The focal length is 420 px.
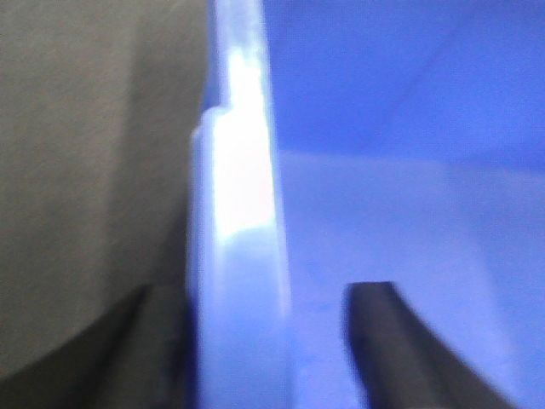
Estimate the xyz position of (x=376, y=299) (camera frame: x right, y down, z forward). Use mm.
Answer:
(25, 25, 94)

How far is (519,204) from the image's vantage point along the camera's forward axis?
0.349m

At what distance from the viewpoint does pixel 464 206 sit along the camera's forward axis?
335 mm

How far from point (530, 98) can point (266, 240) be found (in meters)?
0.271

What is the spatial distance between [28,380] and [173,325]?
0.089ft

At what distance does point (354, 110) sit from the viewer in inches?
11.03

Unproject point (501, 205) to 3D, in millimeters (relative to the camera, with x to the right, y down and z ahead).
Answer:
(193, 16, 343)

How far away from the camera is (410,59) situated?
0.247 m

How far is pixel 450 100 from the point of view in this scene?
28.0 cm

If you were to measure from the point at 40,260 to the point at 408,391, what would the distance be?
0.270m

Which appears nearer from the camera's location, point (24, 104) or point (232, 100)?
point (232, 100)

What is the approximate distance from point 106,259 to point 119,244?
0.013 meters

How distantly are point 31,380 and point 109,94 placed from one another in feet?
1.072

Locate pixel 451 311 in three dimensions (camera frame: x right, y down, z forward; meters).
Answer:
(0.130, 0.087, 0.292)

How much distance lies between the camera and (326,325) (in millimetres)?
265

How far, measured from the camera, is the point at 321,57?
241 millimetres

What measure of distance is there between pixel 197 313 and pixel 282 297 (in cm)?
1.8

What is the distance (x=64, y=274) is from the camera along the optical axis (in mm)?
277

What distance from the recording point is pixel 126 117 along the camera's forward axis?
35.0cm

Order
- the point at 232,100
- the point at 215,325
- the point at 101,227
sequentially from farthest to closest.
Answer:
1. the point at 101,227
2. the point at 232,100
3. the point at 215,325

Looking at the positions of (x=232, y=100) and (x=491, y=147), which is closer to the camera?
(x=232, y=100)

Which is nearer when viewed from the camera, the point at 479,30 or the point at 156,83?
the point at 479,30

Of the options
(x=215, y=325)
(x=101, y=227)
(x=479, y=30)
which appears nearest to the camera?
(x=215, y=325)
